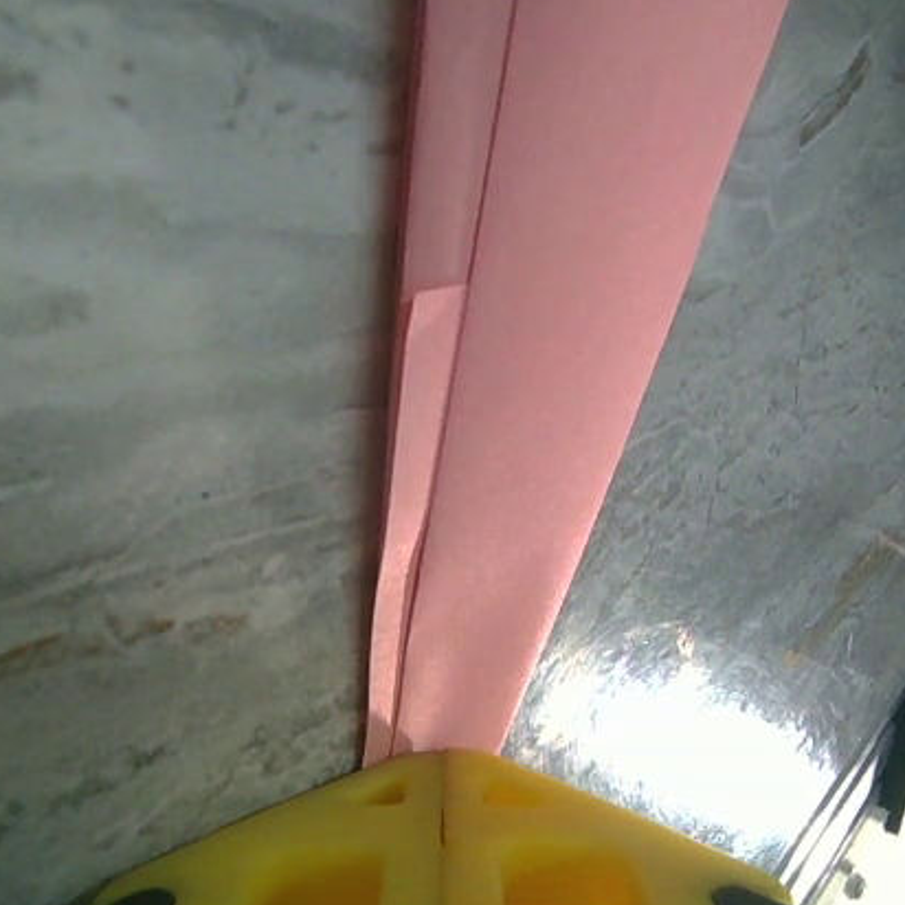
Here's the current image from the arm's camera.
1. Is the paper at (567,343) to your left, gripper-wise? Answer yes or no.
No
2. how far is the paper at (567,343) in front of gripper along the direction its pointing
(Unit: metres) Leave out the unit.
0.015
